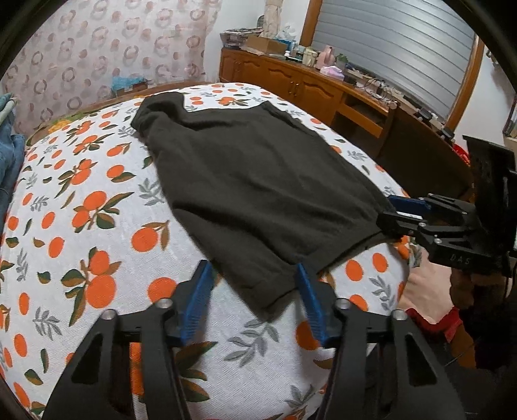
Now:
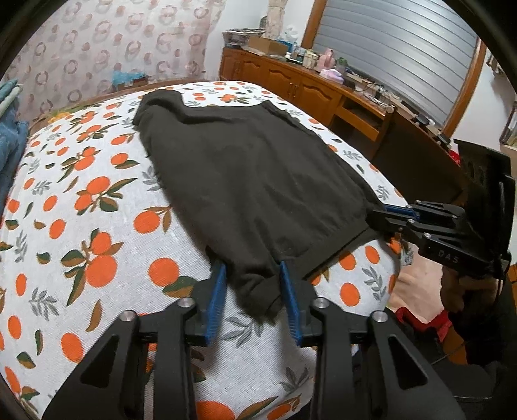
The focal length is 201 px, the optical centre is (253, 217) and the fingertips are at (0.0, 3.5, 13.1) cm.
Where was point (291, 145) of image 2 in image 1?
[295, 149]
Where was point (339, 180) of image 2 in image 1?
[346, 182]
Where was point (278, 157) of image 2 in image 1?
[281, 163]
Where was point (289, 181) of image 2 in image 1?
[294, 185]
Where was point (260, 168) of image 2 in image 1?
[264, 173]
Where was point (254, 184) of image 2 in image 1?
[259, 191]
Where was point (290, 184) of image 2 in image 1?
[295, 188]
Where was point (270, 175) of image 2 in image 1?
[275, 180]
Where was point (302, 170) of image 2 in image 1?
[307, 173]
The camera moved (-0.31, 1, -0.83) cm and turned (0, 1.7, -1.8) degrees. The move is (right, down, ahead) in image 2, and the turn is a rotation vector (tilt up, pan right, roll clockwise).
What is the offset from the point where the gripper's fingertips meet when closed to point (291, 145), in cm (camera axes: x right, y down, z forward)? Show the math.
In image 1: (295, 149)
Lens distortion: small
Corrected for the turn = (295, 149) rotated by (0, -1.7, 1.8) degrees = (291, 151)
Parallax in y = 151 − 145 = 6 px, too small to triangulate
Depth ≈ 21.8 cm
Right of the camera ≈ 4.5 cm
Down from the camera ≈ -8.3 cm
Offset = (right, down, depth) − fingertips = (4.5, -8.3, 21.8) − (0.0, 3.5, 13.1) = (4.5, -11.8, 8.7) cm
Would closing now pinch that exact spot? no
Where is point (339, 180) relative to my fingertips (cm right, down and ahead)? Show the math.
In image 1: (346, 182)
Lens distortion: small
Corrected for the turn = (346, 182) rotated by (0, -1.7, 1.8) degrees = (340, 185)
Parallax in y = 185 − 180 = 5 px, too small to triangulate
Depth ≈ 19.7 cm
Right of the camera ≈ 9.2 cm
Down from the camera ≈ -3.9 cm
Offset = (right, down, depth) − fingertips = (9.2, -3.9, 19.7) − (0.0, 3.5, 13.1) = (9.2, -7.4, 6.6) cm
Would closing now pinch that exact spot? no
